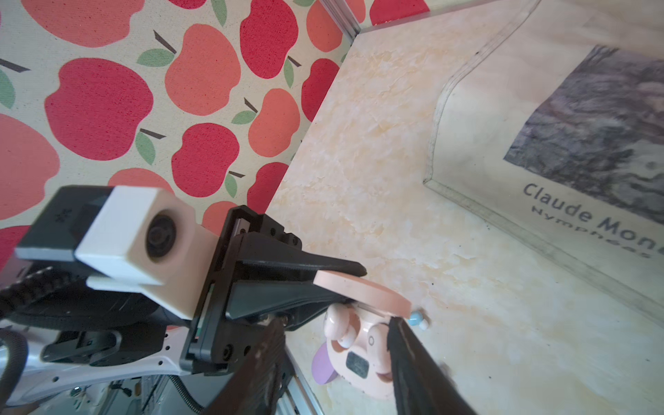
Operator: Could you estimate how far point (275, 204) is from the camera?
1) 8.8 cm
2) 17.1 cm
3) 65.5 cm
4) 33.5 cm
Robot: 3)
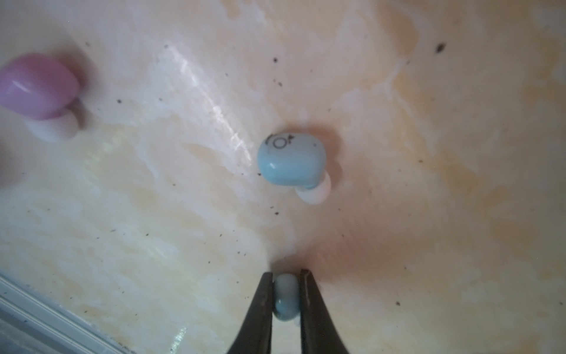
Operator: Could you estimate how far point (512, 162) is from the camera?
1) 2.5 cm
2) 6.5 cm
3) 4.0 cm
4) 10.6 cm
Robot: 2)
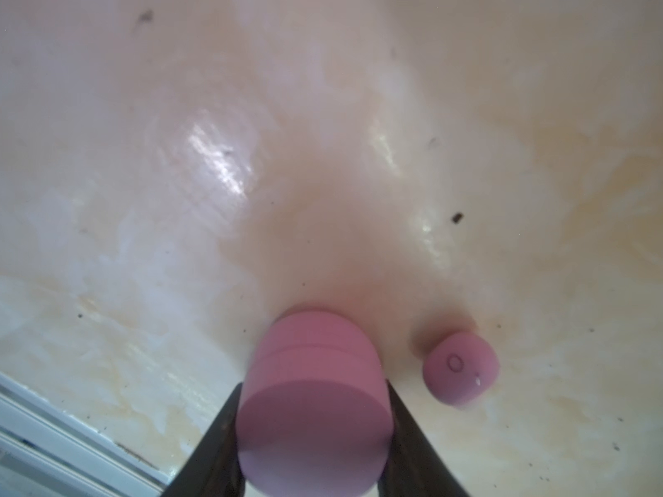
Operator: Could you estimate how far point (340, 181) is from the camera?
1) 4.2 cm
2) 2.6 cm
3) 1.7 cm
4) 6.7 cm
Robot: 4)
